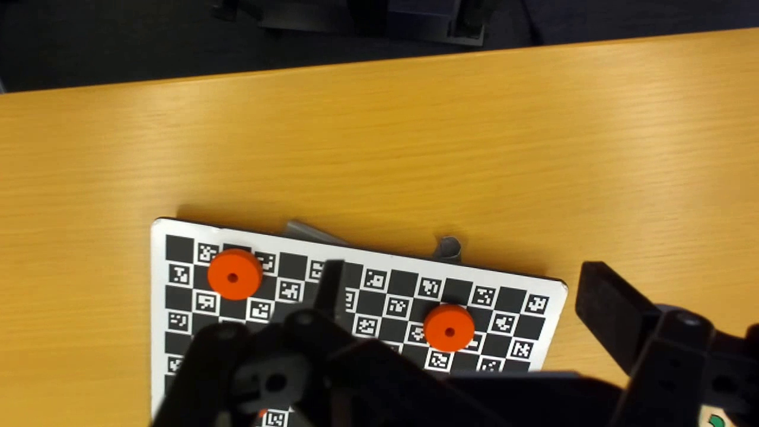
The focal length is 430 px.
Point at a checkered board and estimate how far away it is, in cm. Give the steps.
Pixel: (399, 286)
Endpoints: (151, 314), (559, 314)
Span in pixels = 559 - 151 = 408 px
True span ≈ 30.3 cm
Depth = focal length * true span / span in pixels = 430 * 30.3 / 408 = 31.9 cm
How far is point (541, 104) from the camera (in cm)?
30.0
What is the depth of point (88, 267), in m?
0.332
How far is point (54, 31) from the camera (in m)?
1.183
